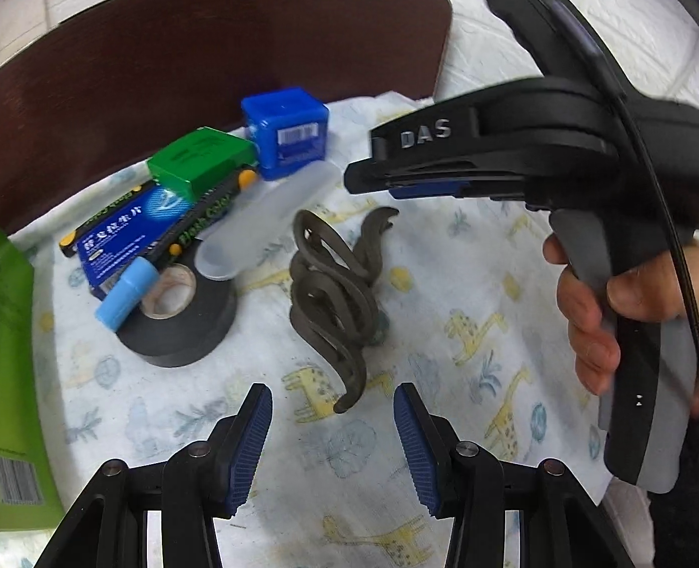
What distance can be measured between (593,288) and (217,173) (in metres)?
0.208

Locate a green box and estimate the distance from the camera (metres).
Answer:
[202,162], 0.175 metres

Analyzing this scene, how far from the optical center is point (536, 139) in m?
0.055

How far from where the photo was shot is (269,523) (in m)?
0.105

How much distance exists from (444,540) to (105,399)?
19.3 cm

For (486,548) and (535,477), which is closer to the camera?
(486,548)

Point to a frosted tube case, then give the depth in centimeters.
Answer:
[267,220], 17.4 centimeters

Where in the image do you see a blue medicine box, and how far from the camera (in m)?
(122, 230), 0.161 m

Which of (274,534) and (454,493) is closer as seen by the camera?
(454,493)

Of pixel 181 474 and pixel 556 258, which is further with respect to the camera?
pixel 556 258

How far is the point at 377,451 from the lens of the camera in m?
0.131

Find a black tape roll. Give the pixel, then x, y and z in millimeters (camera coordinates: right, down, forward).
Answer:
(182, 319), at (-83, 17, 136)

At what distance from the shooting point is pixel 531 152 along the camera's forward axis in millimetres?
60

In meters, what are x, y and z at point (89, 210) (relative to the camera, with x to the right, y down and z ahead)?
(-0.205, -0.065, 0.175)

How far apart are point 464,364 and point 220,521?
5.95 inches

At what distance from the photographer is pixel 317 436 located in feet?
0.432

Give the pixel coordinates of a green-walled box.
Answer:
(2, 339)

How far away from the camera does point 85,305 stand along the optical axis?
14.7 cm

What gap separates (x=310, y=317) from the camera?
0.426ft

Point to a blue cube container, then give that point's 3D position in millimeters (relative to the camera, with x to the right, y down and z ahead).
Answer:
(287, 130), at (-41, -106, 190)

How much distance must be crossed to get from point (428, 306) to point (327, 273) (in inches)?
2.75

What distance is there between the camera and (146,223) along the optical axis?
167 mm

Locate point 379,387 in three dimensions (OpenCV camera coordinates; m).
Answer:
(0.016, 0.052, 0.149)
